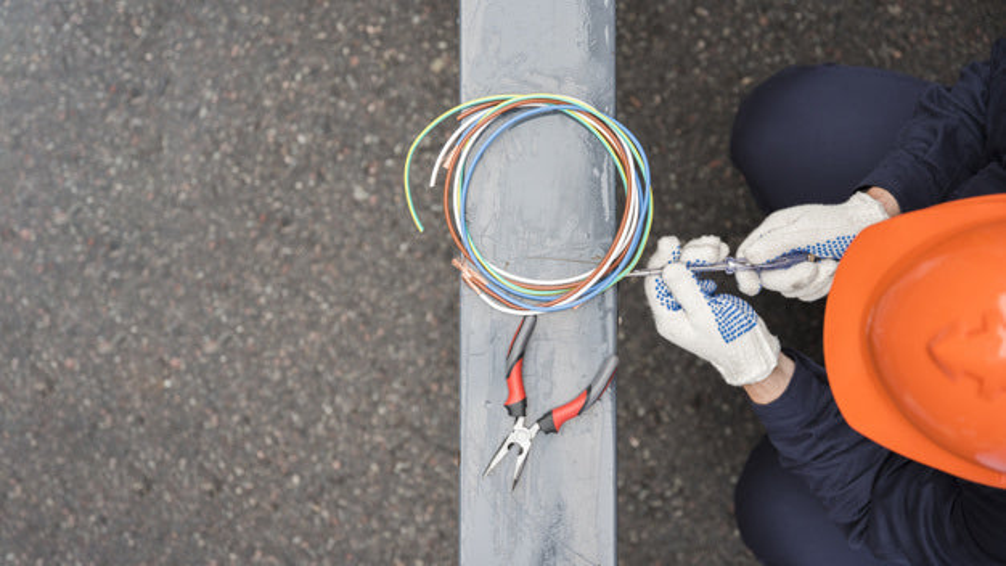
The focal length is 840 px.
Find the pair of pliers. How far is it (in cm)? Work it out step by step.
Location: (548, 417)
Edge pixels: (484, 476), (613, 354)
Size in the image = √((613 - 484)² + (476 - 354)²) = 178 px
Real size ≈ 18.5 cm
Depth = focal length · real size / size in the image = 840 · 18.5 / 178 = 87.3 cm
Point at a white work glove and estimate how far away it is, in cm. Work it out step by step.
Location: (805, 238)
Edge pixels: (738, 287), (878, 201)
Size in the image = √((878 - 738)² + (287 - 201)²) = 164 px
Real size ≈ 17.8 cm
Depth = focal length · real size / size in the image = 840 · 17.8 / 164 = 91.2 cm
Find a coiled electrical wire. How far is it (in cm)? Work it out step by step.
Location: (458, 187)
Edge pixels: (436, 119), (625, 274)
Size in the image = √((625 - 436)² + (274 - 119)²) = 244 px
Real size ≈ 26.1 cm
Depth = focal length · real size / size in the image = 840 · 26.1 / 244 = 89.9 cm
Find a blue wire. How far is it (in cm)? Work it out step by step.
Location: (638, 192)
Edge pixels: (508, 299), (608, 116)
Size in the image = √((608 - 508)² + (299 - 116)²) = 209 px
Real size ≈ 23.7 cm
Depth = focal length · real size / size in the image = 840 · 23.7 / 209 = 95.3 cm
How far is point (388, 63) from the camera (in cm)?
123.4
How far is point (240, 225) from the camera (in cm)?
123.3
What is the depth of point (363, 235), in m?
1.221
